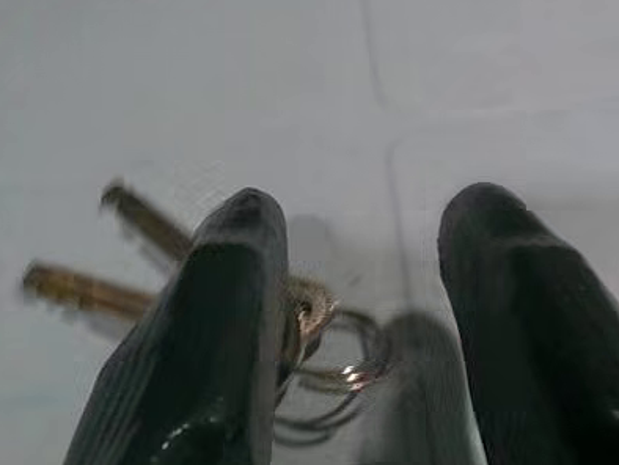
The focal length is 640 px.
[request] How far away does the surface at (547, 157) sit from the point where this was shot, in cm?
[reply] About 14 cm from the camera.
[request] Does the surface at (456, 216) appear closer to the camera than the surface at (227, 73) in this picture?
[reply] yep
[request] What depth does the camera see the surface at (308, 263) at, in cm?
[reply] 13 cm, roughly.
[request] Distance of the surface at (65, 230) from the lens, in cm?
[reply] It's 13 cm away.
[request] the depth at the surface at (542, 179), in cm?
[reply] The surface at (542, 179) sits about 14 cm away.
